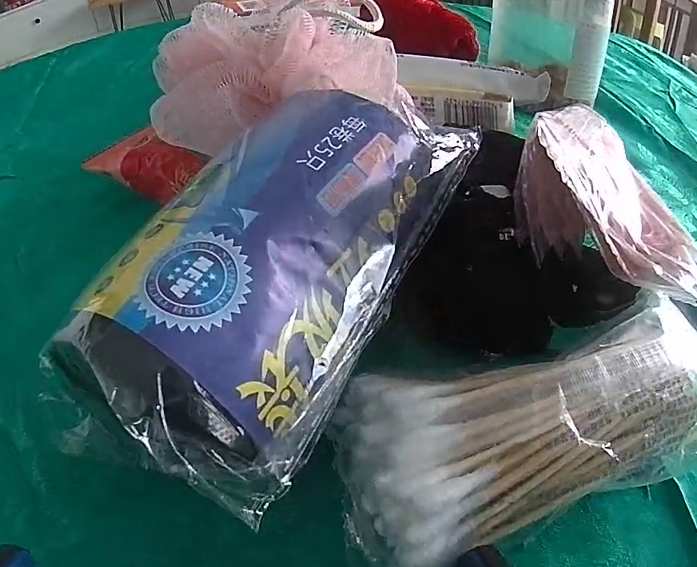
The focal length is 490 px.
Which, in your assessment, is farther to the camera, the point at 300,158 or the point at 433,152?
the point at 433,152

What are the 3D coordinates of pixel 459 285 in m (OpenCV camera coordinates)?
(0.031, 0.000, 0.135)

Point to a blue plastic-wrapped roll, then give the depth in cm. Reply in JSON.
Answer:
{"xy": [262, 306], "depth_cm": 9.2}

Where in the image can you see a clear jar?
[550, 34]

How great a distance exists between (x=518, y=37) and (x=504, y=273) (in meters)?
0.235

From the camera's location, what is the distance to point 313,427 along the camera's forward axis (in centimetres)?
9.8

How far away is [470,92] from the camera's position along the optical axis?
0.691ft

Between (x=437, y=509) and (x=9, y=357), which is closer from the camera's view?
(x=437, y=509)

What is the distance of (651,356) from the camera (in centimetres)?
10.9

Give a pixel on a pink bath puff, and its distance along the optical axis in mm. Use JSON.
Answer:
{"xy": [270, 66], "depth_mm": 152}

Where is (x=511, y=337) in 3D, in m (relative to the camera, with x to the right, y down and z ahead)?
(0.046, 0.013, 0.134)

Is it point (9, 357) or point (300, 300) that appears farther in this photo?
point (9, 357)

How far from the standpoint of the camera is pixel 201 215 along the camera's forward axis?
3.91 inches

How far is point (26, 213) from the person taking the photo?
20.4cm

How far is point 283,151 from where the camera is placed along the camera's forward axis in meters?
0.115

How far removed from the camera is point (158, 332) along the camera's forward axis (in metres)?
0.080

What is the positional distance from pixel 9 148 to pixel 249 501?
0.302 meters

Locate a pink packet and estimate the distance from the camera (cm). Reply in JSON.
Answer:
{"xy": [598, 202], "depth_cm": 10.0}

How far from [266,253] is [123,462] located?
0.236ft

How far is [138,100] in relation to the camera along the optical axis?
299mm
